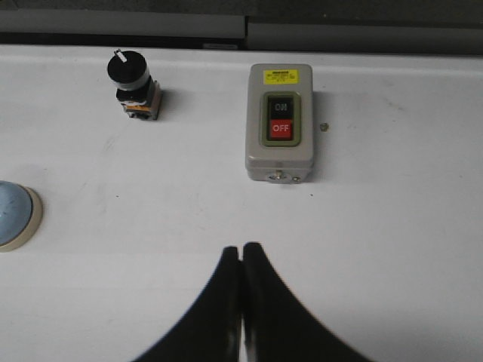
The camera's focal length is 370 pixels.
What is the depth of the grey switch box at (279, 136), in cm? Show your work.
Actual size ≈ 10.9 cm
Endpoints: (279, 64), (279, 182)
Size in the image = 182 − 64 = 118 px
Depth = focal length × actual size ÷ size in the image = 370 × 10.9 ÷ 118 = 34.2 cm
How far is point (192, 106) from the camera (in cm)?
38.7
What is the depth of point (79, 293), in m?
0.318
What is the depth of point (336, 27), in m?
0.380
